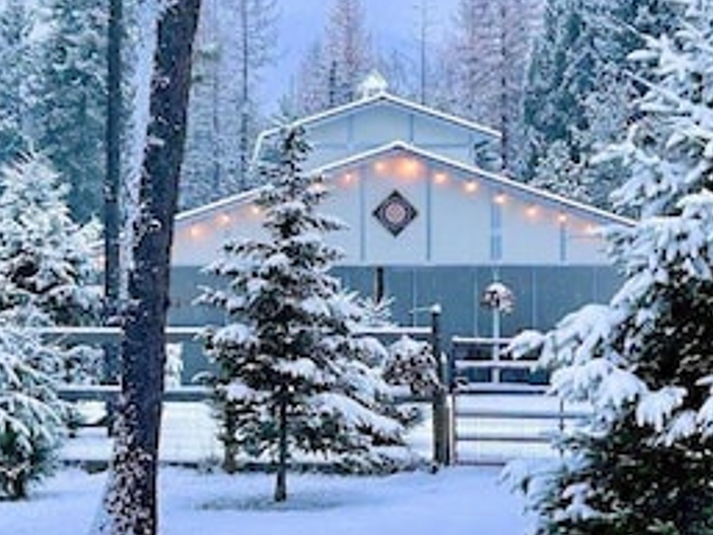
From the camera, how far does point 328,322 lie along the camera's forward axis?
14.5 metres

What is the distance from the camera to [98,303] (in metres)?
24.2

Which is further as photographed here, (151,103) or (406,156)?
(406,156)

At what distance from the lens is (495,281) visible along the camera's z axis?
106 feet

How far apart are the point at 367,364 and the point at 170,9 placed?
21.9 feet

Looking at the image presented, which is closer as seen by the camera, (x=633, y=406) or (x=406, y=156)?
(x=633, y=406)

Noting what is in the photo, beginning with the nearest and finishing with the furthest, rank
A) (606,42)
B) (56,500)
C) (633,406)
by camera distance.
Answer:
(633,406) < (56,500) < (606,42)

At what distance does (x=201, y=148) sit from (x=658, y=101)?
55690mm

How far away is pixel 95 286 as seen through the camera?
24.7m

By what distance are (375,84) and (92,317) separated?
18874mm

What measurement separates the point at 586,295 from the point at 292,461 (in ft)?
57.5

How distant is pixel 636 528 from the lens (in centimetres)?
697

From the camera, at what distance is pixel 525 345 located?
7451mm

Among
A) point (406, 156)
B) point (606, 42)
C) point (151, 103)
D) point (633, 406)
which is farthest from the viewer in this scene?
point (606, 42)

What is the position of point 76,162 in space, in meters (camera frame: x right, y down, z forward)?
(-10.01, -3.77, 46.94)

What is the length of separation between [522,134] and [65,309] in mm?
40278

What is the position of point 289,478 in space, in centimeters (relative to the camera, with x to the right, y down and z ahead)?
(-82, 260, 1633)

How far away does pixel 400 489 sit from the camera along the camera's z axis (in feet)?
49.4

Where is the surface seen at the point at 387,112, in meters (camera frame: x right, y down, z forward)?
(0.90, -4.56, 38.60)

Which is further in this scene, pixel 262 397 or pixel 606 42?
pixel 606 42

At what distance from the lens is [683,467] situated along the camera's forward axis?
700 centimetres

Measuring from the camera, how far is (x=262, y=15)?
72465 millimetres

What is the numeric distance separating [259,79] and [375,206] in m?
41.4
